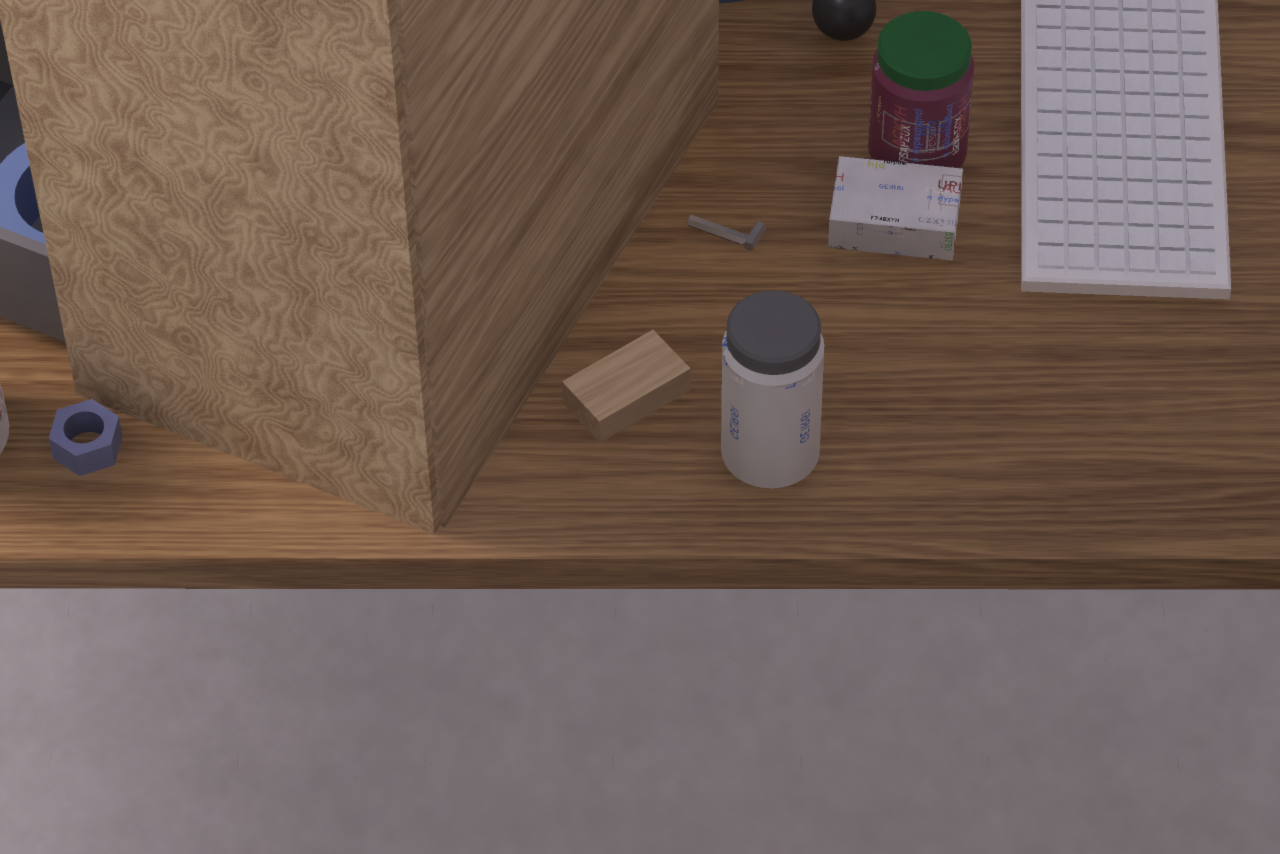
Input: how far is it the nut seen at [83, 423] to the keyboard seen at [1123, 149]
1: 1.5 m 2: 0.7 m
Output: 2
Input: Distance of the spot at pixel [12, 138] relative to the hex key seen at [728, 232]?
1: 0.5 m 2: 0.9 m 3: 1.7 m 4: 0.2 m
Output: 1
Input: When you look at this photo, can you tell me which of the two, the spot at pixel [367, 596] or the nut seen at [83, 423], is positioned farther away from the camera that took it?
1: the nut seen at [83, 423] 2: the spot at pixel [367, 596]
Output: 2
Input: Report the depth value at the spot at pixel [1261, 201].
1: 2.4 m 2: 1.2 m 3: 0.6 m 4: 0.3 m
Output: 1
Input: Find the distance between the spot at pixel [429, 12] and the camera.
1: 2.0 m 2: 3.1 m
Output: 1
Input: Estimate depth: the hex key seen at [728, 232].
1: 0.6 m 2: 1.2 m 3: 4.7 m 4: 2.4 m
Output: 4
Input: Which would the camera see as farther away: the spot at pixel [317, 692] or the spot at pixel [1176, 6]?
1: the spot at pixel [317, 692] 2: the spot at pixel [1176, 6]
Output: 1
Input: Quick check: how far is the block seen at [626, 386] from the spot at pixel [1176, 6]?
1: 0.5 m 2: 0.8 m 3: 0.3 m 4: 1.4 m
Output: 1
